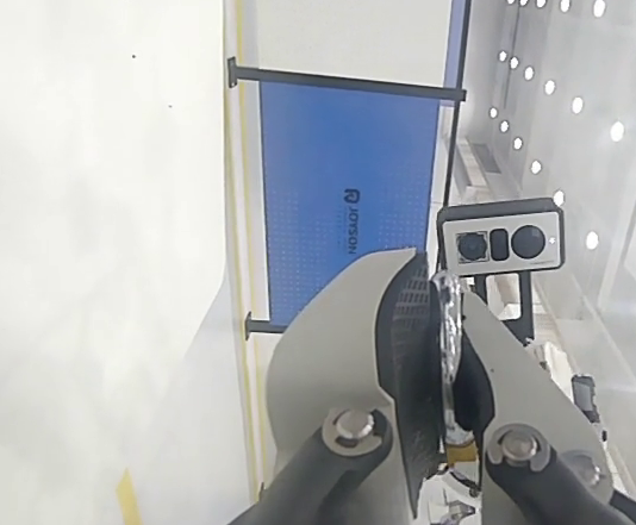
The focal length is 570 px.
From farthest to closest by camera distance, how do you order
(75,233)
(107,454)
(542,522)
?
(107,454) → (75,233) → (542,522)

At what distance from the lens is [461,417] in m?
0.113

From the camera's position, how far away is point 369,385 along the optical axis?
10.1 centimetres

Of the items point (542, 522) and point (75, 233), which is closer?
point (542, 522)

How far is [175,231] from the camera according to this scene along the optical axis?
1.703ft

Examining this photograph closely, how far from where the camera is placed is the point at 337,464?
0.085 metres

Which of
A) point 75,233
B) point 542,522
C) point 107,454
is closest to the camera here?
point 542,522

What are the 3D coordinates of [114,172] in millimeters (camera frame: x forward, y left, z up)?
(387, 120, 54)

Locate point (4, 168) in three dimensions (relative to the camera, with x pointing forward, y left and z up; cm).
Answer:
(27.4, 12.9, 3.8)

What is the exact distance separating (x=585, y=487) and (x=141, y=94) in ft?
1.319

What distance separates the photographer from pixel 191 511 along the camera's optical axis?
273.8cm

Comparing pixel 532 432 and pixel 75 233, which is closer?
pixel 532 432

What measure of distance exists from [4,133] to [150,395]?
10.46 inches

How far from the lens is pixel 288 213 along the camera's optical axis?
10.430 feet

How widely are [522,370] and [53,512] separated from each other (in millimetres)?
319

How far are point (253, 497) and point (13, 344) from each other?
395.6cm

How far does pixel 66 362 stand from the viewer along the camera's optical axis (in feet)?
1.119

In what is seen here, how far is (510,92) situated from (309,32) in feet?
17.723

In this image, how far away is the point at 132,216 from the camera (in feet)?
1.378

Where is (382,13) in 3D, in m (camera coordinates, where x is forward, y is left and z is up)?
(2.641, -0.291, 1.117)

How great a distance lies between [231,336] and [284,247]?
606 mm

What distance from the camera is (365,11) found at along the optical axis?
2.654 metres
